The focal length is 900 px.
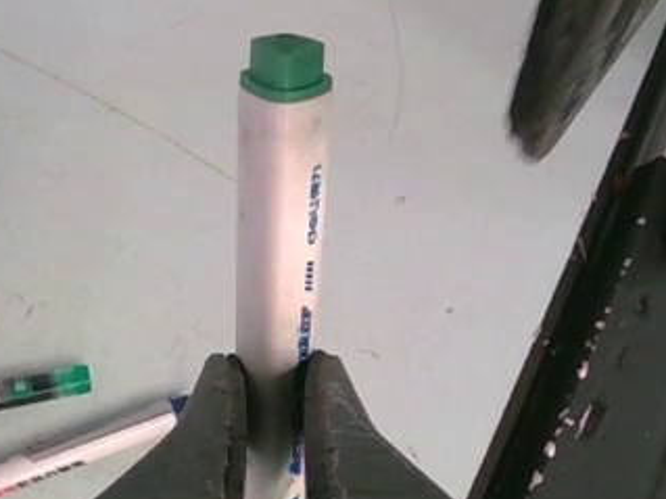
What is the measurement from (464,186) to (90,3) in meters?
0.15

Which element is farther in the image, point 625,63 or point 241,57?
point 625,63

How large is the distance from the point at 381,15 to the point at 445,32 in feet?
0.09

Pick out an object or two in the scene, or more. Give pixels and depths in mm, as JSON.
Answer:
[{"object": "pen", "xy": [280, 232], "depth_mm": 126}, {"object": "green cap", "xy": [284, 65], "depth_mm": 117}]

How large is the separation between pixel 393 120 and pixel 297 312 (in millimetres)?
219

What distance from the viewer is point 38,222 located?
0.968 ft

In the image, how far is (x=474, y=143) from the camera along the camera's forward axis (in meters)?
0.35

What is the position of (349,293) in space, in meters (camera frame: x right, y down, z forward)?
(0.006, 0.016, 0.326)

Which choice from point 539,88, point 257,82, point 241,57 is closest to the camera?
point 539,88

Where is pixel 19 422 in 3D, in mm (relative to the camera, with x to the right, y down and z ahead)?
(-101, 56, 282)

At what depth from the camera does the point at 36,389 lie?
0.915 ft

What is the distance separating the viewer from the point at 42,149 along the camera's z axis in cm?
29.9

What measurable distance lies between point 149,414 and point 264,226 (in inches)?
7.02

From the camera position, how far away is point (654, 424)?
1.159ft

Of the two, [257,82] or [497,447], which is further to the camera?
[497,447]

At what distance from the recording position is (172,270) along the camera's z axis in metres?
0.31

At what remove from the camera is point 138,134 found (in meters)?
0.31

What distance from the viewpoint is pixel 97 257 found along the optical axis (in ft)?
0.98
